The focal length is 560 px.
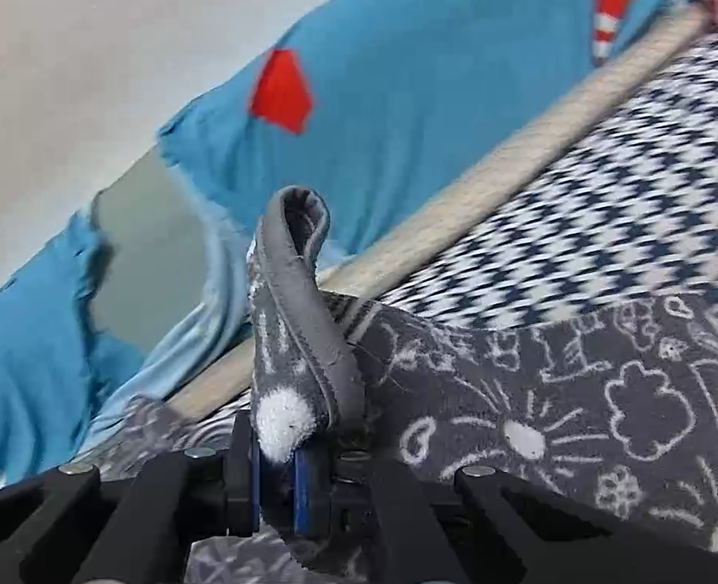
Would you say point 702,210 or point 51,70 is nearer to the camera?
point 702,210

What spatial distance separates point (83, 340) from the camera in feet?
1.377

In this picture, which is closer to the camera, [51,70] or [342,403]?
[342,403]

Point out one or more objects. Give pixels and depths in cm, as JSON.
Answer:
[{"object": "grey-trimmed sleeve cuff", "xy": [294, 329], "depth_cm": 11.4}]

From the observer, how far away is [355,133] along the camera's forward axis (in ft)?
1.307

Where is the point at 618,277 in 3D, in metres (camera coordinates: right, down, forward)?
(0.133, -0.008, 0.271)

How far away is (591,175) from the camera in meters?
0.333

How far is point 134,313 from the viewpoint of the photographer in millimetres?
425

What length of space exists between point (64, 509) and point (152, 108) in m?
0.441

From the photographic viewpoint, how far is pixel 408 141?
1.311ft

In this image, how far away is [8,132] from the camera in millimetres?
430

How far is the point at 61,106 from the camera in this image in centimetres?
43.1

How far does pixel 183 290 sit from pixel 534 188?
265mm

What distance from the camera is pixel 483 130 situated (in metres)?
0.398

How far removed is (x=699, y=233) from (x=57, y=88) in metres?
0.487

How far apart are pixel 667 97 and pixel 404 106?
18.9 cm

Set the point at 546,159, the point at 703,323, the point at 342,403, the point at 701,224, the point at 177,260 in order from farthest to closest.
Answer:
the point at 177,260 → the point at 546,159 → the point at 701,224 → the point at 703,323 → the point at 342,403

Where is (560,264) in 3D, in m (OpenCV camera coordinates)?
(0.112, -0.015, 0.304)
